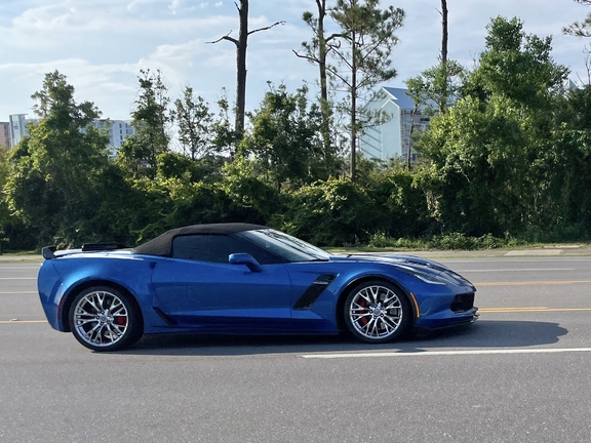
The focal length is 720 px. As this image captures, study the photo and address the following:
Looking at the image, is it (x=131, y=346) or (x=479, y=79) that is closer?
(x=131, y=346)

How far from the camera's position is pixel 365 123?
31.2 m

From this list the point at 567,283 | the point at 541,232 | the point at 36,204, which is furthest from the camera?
the point at 36,204

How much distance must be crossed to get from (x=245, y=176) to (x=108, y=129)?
295 inches

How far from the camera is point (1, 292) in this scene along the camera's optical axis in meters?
14.0

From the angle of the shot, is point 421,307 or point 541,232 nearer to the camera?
point 421,307

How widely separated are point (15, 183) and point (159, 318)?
2556 cm

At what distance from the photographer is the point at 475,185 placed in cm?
2710

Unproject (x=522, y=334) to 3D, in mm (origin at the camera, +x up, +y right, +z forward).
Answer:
(-1234, 2474, 7793)

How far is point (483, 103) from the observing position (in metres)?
28.0

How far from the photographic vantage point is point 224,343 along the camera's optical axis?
316 inches

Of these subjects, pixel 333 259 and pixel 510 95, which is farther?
pixel 510 95

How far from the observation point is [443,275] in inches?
306

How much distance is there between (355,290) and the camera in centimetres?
741

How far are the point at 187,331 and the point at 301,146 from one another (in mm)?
25014

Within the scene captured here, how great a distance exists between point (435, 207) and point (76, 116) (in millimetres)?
15134

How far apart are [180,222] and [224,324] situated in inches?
883

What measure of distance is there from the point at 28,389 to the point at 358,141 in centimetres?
2739

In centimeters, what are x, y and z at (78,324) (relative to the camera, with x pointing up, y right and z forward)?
(-112, -236, 778)

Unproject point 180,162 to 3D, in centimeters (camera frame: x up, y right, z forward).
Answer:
(268, -525, 3256)

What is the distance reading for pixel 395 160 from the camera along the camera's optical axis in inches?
1487

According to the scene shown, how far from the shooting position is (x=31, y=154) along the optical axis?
3078cm

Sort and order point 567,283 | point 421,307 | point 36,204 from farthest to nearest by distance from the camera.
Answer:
1. point 36,204
2. point 567,283
3. point 421,307
